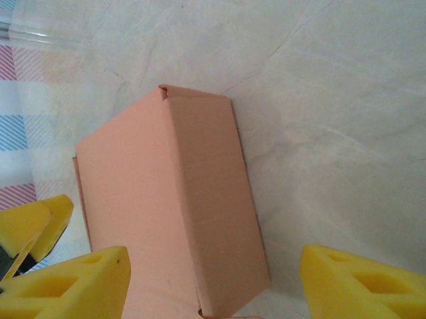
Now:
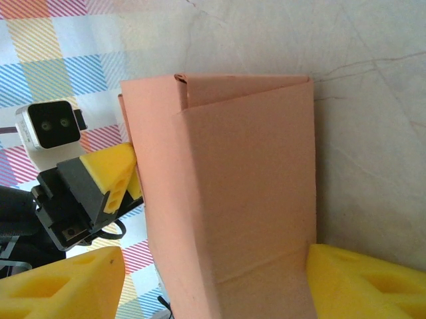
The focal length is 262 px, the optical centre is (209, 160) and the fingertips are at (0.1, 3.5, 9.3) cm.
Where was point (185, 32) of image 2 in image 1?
[114, 93]
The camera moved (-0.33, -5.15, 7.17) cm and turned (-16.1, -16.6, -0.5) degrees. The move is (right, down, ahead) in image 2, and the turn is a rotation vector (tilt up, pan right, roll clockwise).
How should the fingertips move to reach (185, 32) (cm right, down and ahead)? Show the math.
In image 1: (114, 93)
Lens distortion: small, but the shift is too small to rely on once the turn is undone
Depth ≈ 15.8 cm
Right of the camera = (x - centre x) × depth / focal length = (185 - 209) × 15.8 / 262 = -1.4 cm
Down from the camera = (y - centre y) × depth / focal length = (32 - 160) × 15.8 / 262 = -7.7 cm
From the fingertips = (right, down, depth) - fingertips = (-1.4, -7.7, 15.8) - (0.1, 3.5, 9.3) = (-1.5, -11.2, 6.5) cm
Would closing now pinch that exact spot? no
